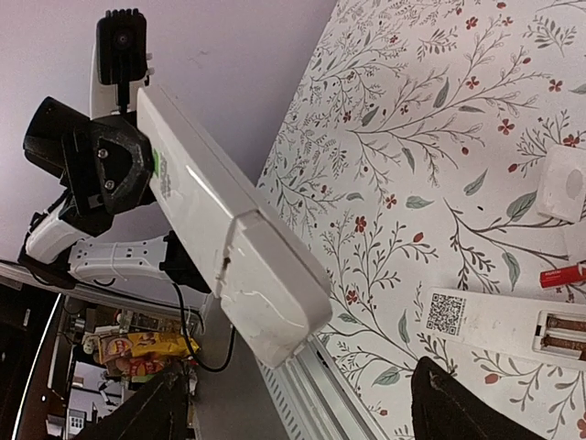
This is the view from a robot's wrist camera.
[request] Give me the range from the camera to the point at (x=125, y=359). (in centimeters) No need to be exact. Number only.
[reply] 63
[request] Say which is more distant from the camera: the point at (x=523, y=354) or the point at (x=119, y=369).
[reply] point at (x=119, y=369)
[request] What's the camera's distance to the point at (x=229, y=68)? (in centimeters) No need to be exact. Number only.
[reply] 58
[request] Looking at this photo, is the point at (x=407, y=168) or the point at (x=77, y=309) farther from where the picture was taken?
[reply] point at (x=77, y=309)
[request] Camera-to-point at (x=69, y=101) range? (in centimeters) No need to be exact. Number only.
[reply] 48
